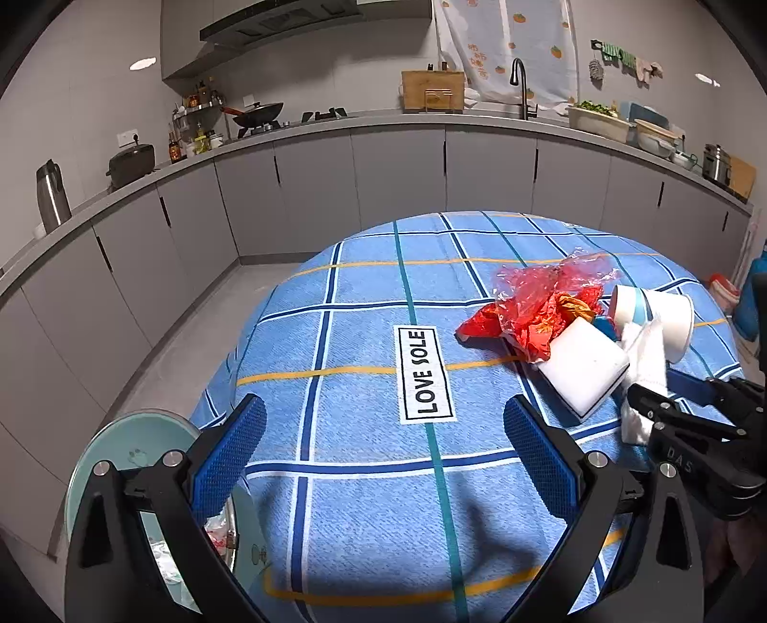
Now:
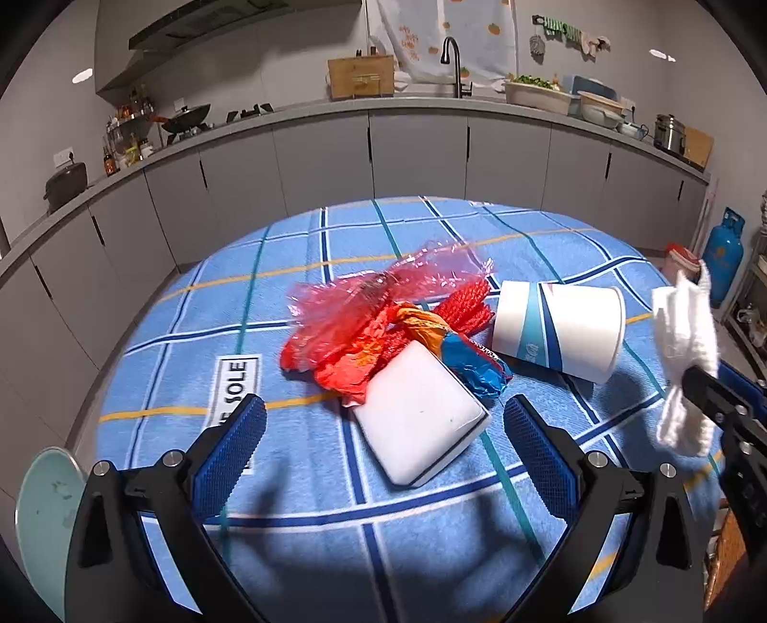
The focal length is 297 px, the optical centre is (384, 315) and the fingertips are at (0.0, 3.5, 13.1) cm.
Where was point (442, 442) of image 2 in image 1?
[606, 384]
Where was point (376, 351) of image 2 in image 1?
[551, 324]
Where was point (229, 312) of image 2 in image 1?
[389, 290]
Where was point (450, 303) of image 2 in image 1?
[582, 298]
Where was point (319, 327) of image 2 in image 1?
[520, 300]
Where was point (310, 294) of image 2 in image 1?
[510, 276]
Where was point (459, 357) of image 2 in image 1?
[606, 330]
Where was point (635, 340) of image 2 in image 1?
[695, 340]
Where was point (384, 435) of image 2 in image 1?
[567, 381]
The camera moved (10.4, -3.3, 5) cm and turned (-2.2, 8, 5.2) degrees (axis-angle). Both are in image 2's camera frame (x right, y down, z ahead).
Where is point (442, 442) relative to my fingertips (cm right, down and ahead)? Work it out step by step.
Same point in image 1: (606, 384)
Lens distortion: too large to triangulate
Estimated depth ≈ 12.2 cm
Right of the camera ≈ 2.6 cm
Down from the camera ≈ 5.7 cm
Offset = (right, down, depth) - fingertips = (2.6, 5.7, 12.2) - (0.0, 3.5, 13.1) = (2.6, 2.2, -0.9) cm
Would the fingertips close on that exact spot? no
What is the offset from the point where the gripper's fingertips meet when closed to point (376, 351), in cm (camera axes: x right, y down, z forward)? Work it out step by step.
Same point in image 1: (551, 324)
Lens distortion: too large to triangulate
Estimated depth ≈ 17.0 cm
Right of the camera = (x - centre x) · depth / focal length = (376 - 384) · 17.0 / 297 = -0.5 cm
Down from the camera = (y - centre y) · depth / focal length = (351 - 315) · 17.0 / 297 = 2.1 cm
Offset = (right, down, depth) - fingertips = (-0.5, 2.1, 17.0) - (0.0, 3.5, 13.1) = (-0.5, -1.4, 3.9) cm
Would the fingertips close on that exact spot? no
